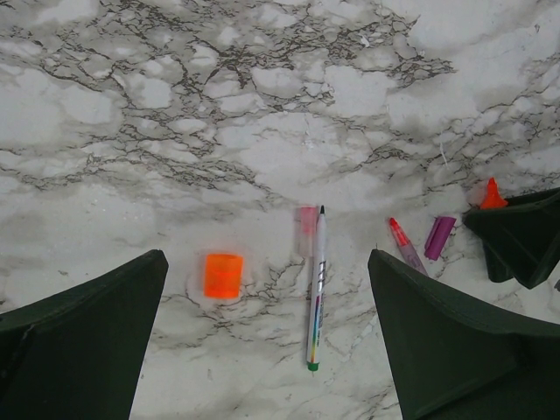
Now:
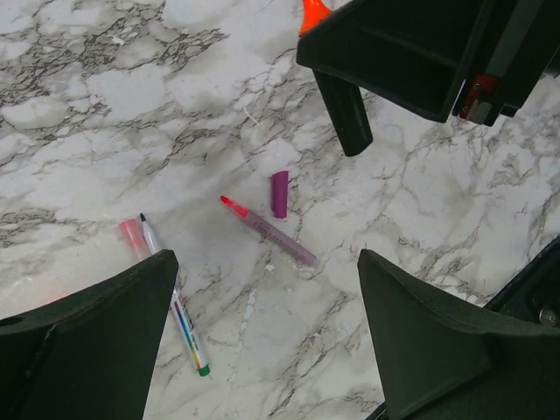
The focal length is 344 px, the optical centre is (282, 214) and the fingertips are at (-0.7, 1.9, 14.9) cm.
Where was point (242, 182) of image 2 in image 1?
[411, 212]
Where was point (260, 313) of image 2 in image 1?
[375, 336]
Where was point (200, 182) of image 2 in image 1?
[378, 197]
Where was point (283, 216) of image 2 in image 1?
[433, 258]
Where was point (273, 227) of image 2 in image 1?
[422, 265]
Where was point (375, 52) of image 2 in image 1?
out of view
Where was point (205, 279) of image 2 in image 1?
[345, 285]
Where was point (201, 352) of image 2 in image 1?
[318, 349]
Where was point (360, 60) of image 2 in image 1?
out of view
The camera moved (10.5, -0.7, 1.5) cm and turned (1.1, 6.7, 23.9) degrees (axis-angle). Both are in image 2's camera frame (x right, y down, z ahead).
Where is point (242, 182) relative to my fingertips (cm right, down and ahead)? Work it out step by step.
Match in image 1: (411, 212)
Lens distortion: small
Corrected for the turn = (411, 212) rotated by (-1.1, -6.7, -23.9) degrees = (358, 176)
Disparity in x = 358 − 242 = 116 px
Pixels from centre = 358 − 282 = 76 px
Depth = (focal length × move right − pixels from centre × move ahead) ÷ disparity = (344 × 10.5 − 76 × 1.5) ÷ 116 = (3612 − 114) ÷ 116 = 3498 ÷ 116 = 30.2 cm
Right of the camera = (x − centre x) × depth ÷ focal length = (242 − 282) × 30.2 ÷ 344 = -3.5 cm
Down from the camera = (y − centre y) × depth ÷ focal length = (182 − 214) × 30.2 ÷ 344 = -2.8 cm
Offset = (right, down, depth) − fingertips = (-3.5, -2.8, 30.2) − (-0.7, 1.9, 14.9) = (-2.8, -4.7, 15.3) cm
Between the fingers? no
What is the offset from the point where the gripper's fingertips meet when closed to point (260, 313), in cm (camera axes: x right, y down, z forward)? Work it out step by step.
Match in image 1: (375, 336)
Lens distortion: small
Corrected for the turn = (375, 336) rotated by (-1.1, -6.7, -23.9) degrees = (376, 300)
Disparity in x = 376 − 260 = 116 px
Pixels from centre = 376 − 282 = 94 px
Depth = (focal length × move right − pixels from centre × move ahead) ÷ disparity = (344 × 10.5 − 94 × 1.5) ÷ 116 = (3612 − 141) ÷ 116 = 3471 ÷ 116 = 29.9 cm
Right of the camera = (x − centre x) × depth ÷ focal length = (260 − 282) × 29.9 ÷ 344 = -1.9 cm
Down from the camera = (y − centre y) × depth ÷ focal length = (313 − 214) × 29.9 ÷ 344 = 8.6 cm
Offset = (right, down, depth) − fingertips = (-1.9, 8.6, 29.9) − (-0.7, 1.9, 14.9) = (-1.2, 6.7, 15.0) cm
Between the fingers? no
